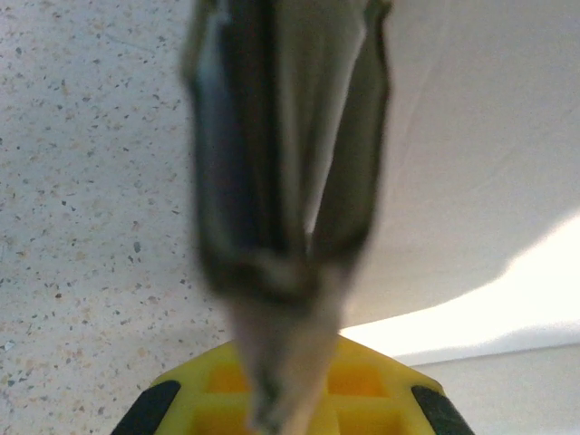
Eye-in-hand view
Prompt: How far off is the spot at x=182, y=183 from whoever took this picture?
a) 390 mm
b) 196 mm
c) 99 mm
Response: b)

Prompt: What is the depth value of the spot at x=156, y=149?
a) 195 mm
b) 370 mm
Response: a)

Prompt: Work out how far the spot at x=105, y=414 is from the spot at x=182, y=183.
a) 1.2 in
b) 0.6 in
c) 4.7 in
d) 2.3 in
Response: c)

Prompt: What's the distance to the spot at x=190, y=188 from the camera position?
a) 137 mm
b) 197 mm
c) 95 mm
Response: b)

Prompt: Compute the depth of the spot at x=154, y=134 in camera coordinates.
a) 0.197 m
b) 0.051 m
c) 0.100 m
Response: a)

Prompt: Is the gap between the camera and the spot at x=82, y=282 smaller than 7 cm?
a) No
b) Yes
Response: a)

